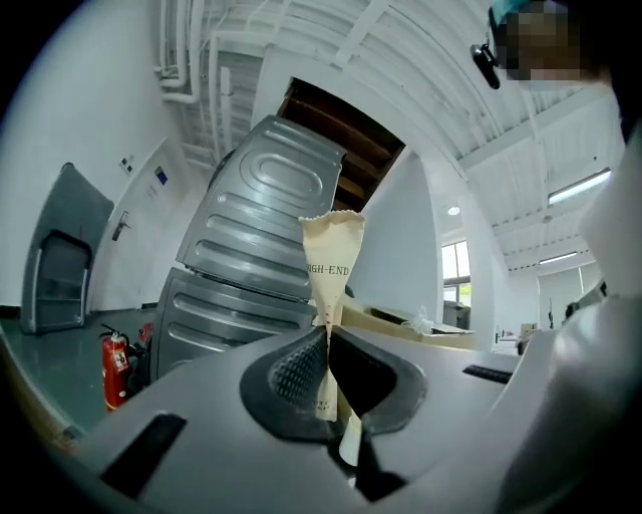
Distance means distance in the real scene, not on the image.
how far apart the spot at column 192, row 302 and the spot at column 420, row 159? Approx. 2.00 metres
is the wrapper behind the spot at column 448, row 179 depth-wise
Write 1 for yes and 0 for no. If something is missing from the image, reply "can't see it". 0
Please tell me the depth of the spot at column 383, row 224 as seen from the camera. Approx. 1.50 metres
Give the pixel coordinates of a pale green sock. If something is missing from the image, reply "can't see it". can't see it
